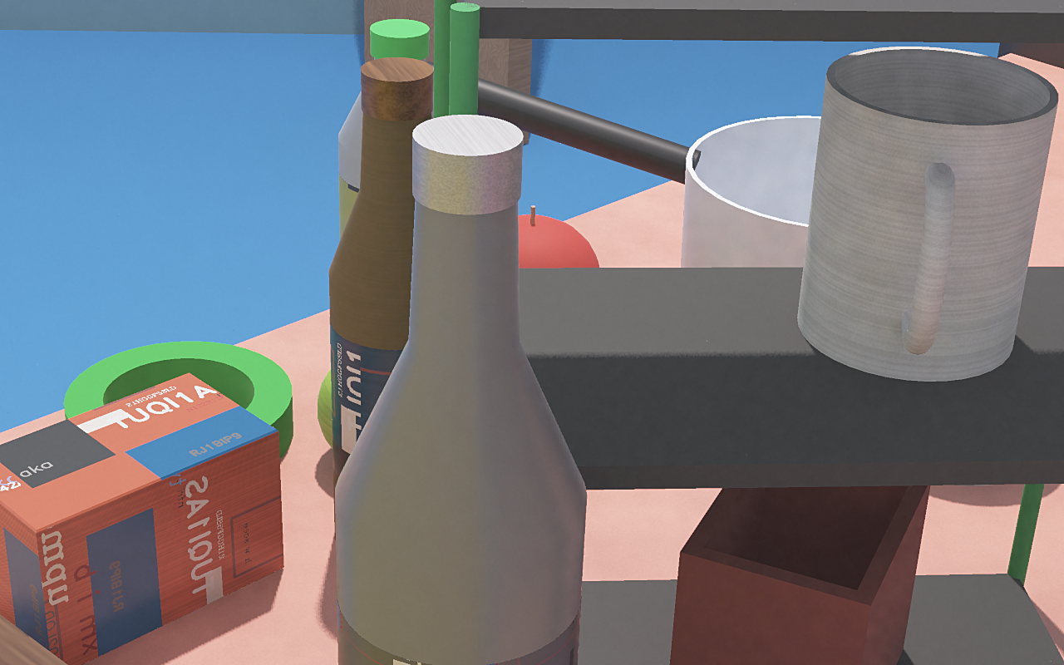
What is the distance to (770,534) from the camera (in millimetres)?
750

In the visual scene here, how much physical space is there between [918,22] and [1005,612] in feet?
1.16

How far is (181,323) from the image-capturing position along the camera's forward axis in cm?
231.8

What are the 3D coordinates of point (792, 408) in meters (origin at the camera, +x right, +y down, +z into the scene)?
(0.092, 0.027, 0.620)

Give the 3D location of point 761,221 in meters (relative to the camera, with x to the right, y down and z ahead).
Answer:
(0.123, -0.060, 0.943)

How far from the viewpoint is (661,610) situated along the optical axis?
2.533ft

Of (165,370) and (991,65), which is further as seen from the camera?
(165,370)

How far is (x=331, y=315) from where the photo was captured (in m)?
0.77

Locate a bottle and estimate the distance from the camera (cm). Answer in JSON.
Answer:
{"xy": [461, 444], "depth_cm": 49.3}

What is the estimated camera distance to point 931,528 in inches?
33.59

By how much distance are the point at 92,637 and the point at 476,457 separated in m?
0.31

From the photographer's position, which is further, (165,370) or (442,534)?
(165,370)

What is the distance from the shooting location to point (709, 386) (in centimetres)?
63.2

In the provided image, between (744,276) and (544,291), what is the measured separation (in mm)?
84

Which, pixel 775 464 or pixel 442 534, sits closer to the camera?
pixel 442 534

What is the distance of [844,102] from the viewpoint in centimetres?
61.6

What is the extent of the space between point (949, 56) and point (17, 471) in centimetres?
41.3

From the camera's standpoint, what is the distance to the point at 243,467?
2.506 ft
